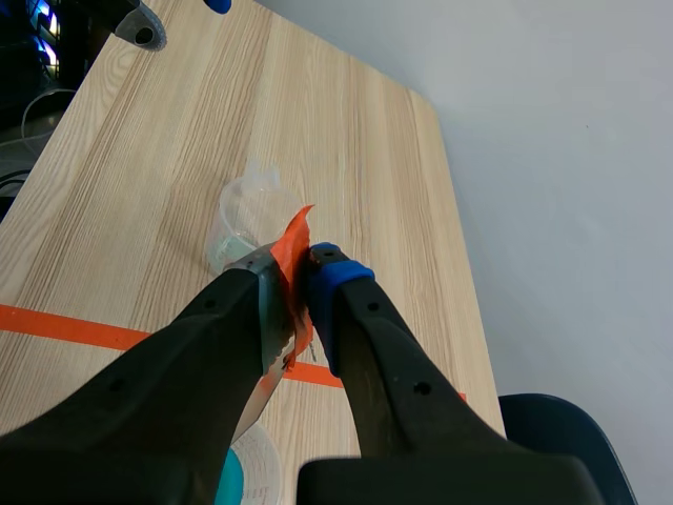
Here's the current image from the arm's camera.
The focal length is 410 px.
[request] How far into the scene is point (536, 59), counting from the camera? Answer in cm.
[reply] It's about 77.6 centimetres away.
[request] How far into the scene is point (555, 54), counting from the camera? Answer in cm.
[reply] Depth: 75.6 centimetres.
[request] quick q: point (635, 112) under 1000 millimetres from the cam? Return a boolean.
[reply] True
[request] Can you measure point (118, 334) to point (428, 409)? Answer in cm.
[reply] Just about 37.0 centimetres.
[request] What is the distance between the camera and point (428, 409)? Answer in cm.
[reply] It's about 6.2 centimetres away.
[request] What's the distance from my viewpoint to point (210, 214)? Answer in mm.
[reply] Depth: 475 millimetres.
